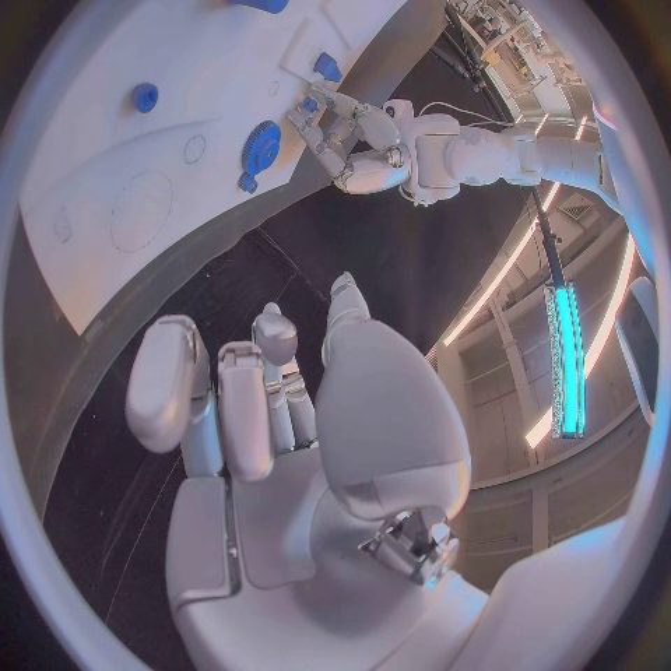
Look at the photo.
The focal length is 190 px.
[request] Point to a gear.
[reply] x=260, y=147
